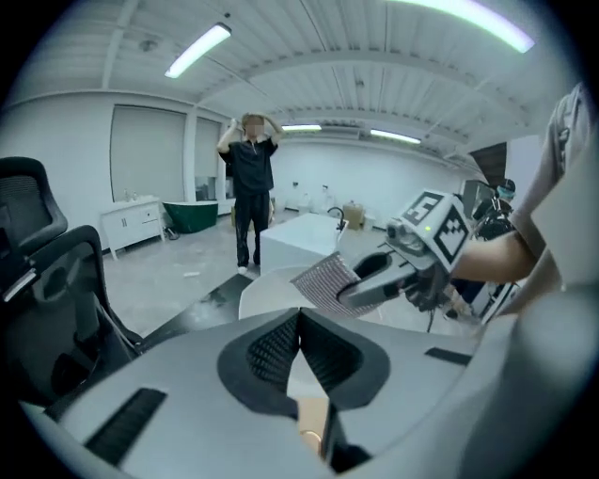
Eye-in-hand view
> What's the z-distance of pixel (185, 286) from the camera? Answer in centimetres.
Around 127 cm
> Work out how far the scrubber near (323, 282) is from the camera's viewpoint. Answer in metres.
Around 0.18 m
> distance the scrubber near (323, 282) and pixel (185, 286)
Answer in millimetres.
Around 1748 mm
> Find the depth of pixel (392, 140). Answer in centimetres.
Around 324 cm
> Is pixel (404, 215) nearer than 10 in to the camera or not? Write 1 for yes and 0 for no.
1
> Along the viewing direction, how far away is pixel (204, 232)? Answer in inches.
Around 103 in
